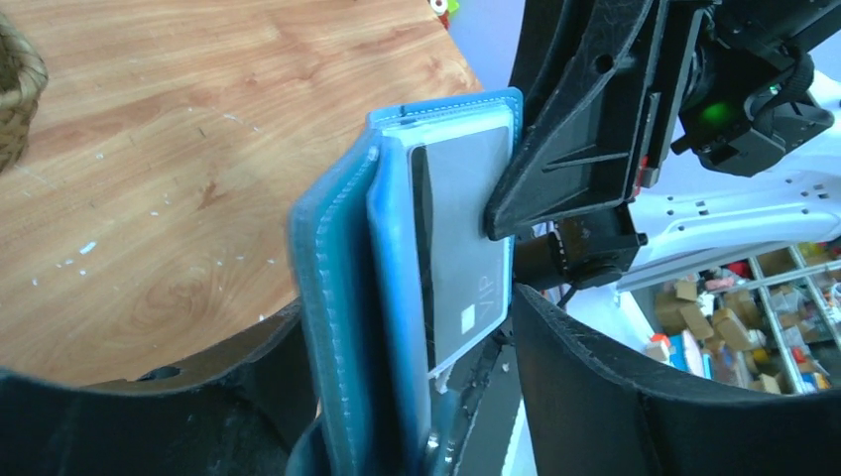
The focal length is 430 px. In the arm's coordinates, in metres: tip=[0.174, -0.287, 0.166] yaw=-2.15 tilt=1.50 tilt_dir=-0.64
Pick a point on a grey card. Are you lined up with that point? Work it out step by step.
Grey card: at (466, 238)
Spot straight below the gripper: (424, 292)
Gap right in the image ≈ 0.009 m
Gap up in the image ≈ 0.021 m
Image right, in the arm's axes = (cos(yaw), sin(yaw)) = (cos(-2.15), sin(-2.15)) = (-0.547, -0.837)
Image up, in the arm's axes = (-sin(yaw), cos(yaw)) = (0.837, -0.547)
Move = gap right × image right + gap up × image up = 0.009 × (-0.547, -0.837) + 0.021 × (0.837, -0.547) = (0.013, -0.019) m
New position = tip + move = (0.174, -0.287) + (0.013, -0.019) = (0.187, -0.306) m
Distance to move = √(0.013² + (-0.019)²) = 0.023 m
Lined up (within 0.02 m)? 0.023 ≥ 0.02, so no
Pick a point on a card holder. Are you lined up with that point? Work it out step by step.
Card holder: at (337, 297)
Spot straight below the gripper: (424, 292)
Gap right in the image ≈ -0.064 m
Gap up in the image ≈ -0.042 m
Image right, in the arm's axes = (cos(yaw), sin(yaw)) = (cos(-2.15), sin(-2.15)) = (-0.547, -0.837)
Image up, in the arm's axes = (-sin(yaw), cos(yaw)) = (0.837, -0.547)
Move = gap right × image right + gap up × image up = -0.064 × (-0.547, -0.837) + (-0.042) × (0.837, -0.547) = (0.000, 0.077) m
New position = tip + move = (0.174, -0.287) + (0.000, 0.077) = (0.174, -0.210) m
Distance to move = √(0.000² + 0.077²) = 0.077 m
Lined up (within 0.02 m)? 0.077 ≥ 0.02, so no
